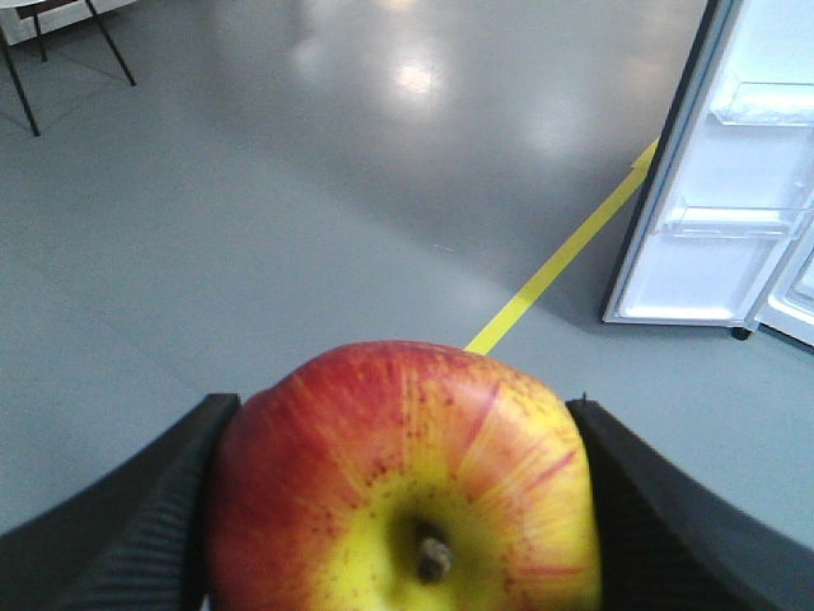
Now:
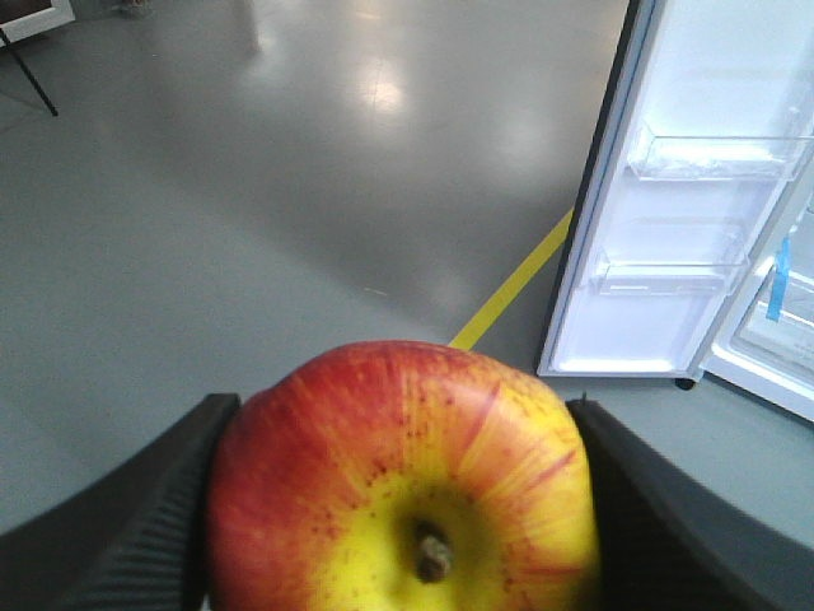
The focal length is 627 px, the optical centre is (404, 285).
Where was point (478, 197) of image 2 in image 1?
[536, 166]
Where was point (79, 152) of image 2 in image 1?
[156, 118]
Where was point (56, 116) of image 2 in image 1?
[134, 85]
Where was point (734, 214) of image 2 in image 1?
[804, 162]
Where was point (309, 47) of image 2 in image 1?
[364, 27]
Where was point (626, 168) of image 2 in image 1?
[709, 115]
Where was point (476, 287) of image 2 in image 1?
[538, 245]
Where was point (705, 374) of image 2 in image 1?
[759, 326]
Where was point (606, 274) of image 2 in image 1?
[681, 218]
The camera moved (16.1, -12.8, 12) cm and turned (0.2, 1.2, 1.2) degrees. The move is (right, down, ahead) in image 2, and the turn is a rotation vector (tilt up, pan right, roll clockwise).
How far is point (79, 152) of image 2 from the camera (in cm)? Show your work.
Same point in image 1: (156, 118)
Lens distortion: small
Corrected for the turn = (156, 118) rotated by (-0.2, -1.2, -1.2) degrees = (137, 124)
Parallax in x = 137 - 79 = 58 px
Pixels from centre = 137 - 404 = -267 px
Depth = (focal length · move right - pixels from centre · move ahead) / parallax = (627 · 16.1 - (-267) · 12) / 58 = (10094.7 - (-3204)) / 58 = 13298.7 / 58 = 229.3 cm
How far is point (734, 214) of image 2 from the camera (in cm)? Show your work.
Same point in image 1: (804, 162)
Lens distortion: small
Corrected for the turn = (804, 162) rotated by (-0.2, -1.2, -1.2) degrees = (783, 158)
Parallax in y = 158 - 214 = -56 px
Pixels from centre = 158 - 285 = -127 px
Depth = (focal length · move down - pixels from centre · move ahead) / parallax = (627 · (-12.8) - (-127) · 12) / (-56) = (-8025.6 - (-1524)) / (-56) = -6501.6 / (-56) = 116.1 cm
